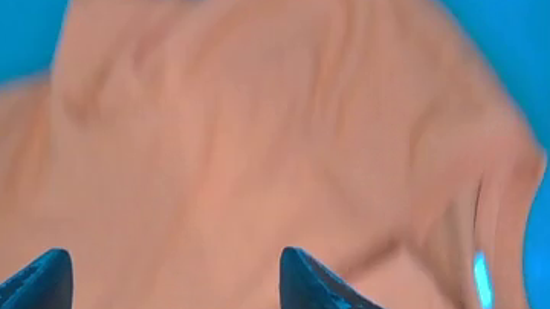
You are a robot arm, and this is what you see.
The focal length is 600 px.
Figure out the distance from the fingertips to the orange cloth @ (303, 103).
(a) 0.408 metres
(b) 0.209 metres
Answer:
(b)
